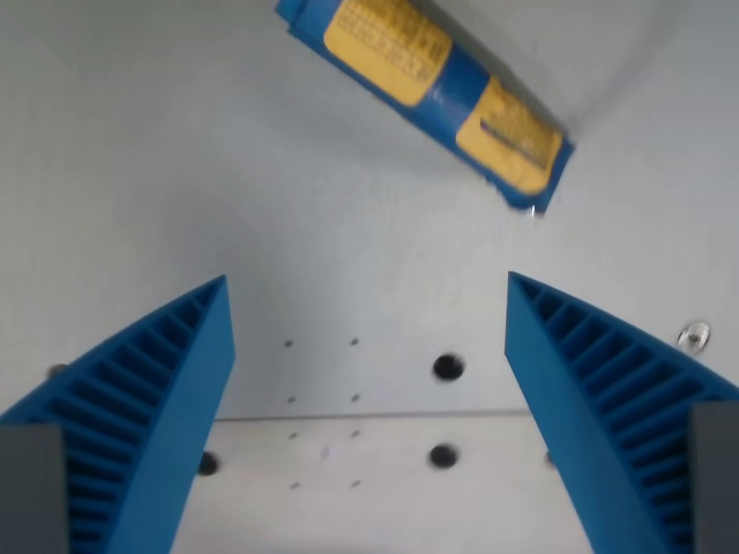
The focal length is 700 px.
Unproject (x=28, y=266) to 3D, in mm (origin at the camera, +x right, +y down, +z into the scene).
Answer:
(-173, -9, 353)

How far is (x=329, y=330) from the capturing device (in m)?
0.374

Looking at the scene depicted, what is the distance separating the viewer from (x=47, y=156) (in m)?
0.331

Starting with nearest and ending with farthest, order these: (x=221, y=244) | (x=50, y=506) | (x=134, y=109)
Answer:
(x=50, y=506) < (x=134, y=109) < (x=221, y=244)

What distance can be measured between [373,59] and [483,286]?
133 millimetres

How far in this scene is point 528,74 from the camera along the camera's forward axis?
32.3cm

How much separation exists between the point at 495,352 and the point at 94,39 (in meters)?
0.250

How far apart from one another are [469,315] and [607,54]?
14.3 cm

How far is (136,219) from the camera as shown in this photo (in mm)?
345

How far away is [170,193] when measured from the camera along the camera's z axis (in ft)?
1.116

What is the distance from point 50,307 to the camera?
36.3 centimetres

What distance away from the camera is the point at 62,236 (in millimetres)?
347

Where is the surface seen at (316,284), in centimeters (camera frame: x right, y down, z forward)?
(-2.9, 0.0, 36.2)

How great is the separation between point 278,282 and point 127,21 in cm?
13.9

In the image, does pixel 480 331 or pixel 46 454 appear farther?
pixel 480 331

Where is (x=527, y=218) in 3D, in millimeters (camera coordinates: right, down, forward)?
(77, -33, 351)

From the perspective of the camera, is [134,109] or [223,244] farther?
[223,244]

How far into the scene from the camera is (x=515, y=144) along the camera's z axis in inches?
12.17

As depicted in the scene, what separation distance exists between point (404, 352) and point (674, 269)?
0.147m

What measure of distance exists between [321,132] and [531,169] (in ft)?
0.325

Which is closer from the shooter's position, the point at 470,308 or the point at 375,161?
the point at 375,161

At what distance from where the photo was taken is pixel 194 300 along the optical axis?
0.445 feet

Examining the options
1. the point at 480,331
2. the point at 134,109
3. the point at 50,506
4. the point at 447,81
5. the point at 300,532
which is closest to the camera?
the point at 50,506
